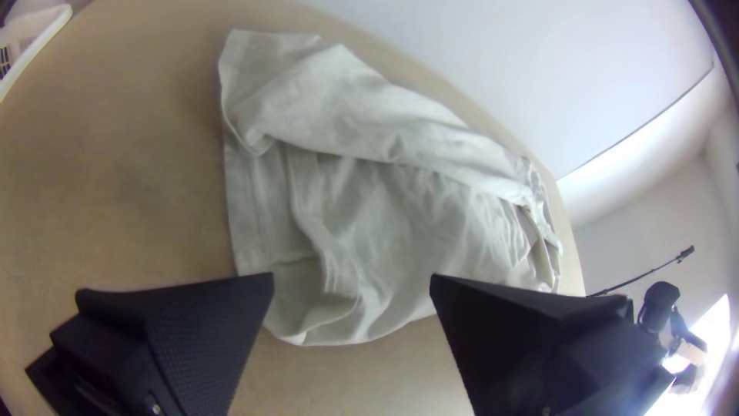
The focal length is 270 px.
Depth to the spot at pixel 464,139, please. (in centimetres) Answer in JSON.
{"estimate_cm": 34.1}
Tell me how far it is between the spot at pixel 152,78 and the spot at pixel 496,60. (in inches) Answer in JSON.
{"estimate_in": 25.9}
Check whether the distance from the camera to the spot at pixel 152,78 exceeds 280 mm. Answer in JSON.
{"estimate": false}
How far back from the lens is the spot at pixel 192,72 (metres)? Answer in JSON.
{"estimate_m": 0.176}
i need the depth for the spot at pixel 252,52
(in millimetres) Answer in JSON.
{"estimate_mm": 198}
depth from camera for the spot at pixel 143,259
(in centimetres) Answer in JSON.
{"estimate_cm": 11.5}
